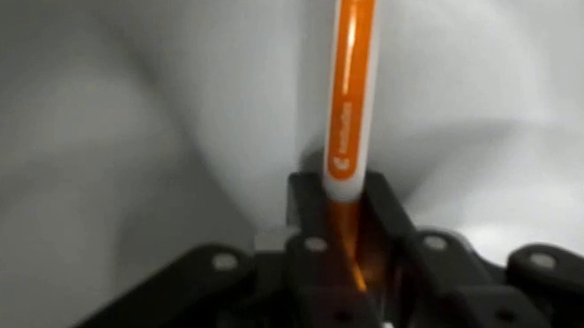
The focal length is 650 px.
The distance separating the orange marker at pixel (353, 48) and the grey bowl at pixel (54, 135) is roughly 2.6 inches.
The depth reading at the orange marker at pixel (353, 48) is 5.5 inches.
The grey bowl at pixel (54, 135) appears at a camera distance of 4.7 inches.
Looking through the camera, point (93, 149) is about 5.1 inches away.
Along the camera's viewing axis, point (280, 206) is 6.7 inches out.
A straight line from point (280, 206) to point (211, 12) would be 2.2 inches long.
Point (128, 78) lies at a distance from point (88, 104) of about 0.4 inches.
